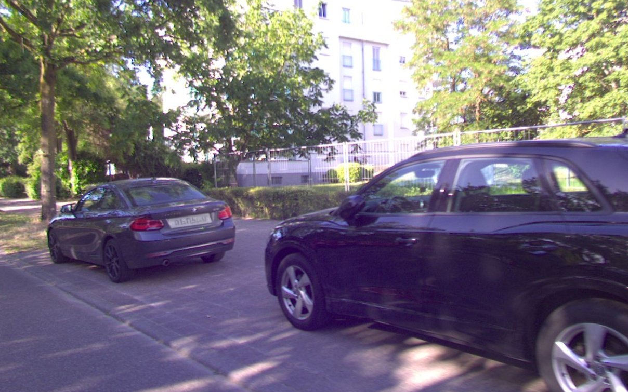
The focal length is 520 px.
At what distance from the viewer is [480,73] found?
25323mm

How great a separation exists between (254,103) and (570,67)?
535 inches

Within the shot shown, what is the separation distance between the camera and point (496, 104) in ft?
102

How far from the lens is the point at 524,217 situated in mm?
3091

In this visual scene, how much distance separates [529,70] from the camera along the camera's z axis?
26.4 m

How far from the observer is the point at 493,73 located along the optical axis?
2472 centimetres

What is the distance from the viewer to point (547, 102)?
82.9ft

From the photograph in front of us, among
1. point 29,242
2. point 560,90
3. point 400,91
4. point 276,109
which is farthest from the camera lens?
point 400,91

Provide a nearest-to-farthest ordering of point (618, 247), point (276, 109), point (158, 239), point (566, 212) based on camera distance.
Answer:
1. point (618, 247)
2. point (566, 212)
3. point (158, 239)
4. point (276, 109)

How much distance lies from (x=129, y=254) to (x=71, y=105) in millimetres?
23670

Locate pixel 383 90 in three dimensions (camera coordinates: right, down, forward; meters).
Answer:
(6.15, -9.11, 45.38)

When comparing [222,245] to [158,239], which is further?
[222,245]

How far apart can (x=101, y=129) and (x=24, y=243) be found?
17517 millimetres

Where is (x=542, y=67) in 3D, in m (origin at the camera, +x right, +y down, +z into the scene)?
(10.86, -5.98, 24.45)

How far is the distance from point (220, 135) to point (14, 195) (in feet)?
95.1

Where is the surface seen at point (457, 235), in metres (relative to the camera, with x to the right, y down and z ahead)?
(0.94, 0.25, 3.39)

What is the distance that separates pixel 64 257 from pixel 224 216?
10.4 ft

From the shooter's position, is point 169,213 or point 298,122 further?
point 298,122

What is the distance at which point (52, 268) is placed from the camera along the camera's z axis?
910 cm

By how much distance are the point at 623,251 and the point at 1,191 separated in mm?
48234

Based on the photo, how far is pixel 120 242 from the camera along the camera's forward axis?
710 centimetres

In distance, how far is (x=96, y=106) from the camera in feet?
86.1

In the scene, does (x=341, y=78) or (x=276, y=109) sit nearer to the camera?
(x=276, y=109)
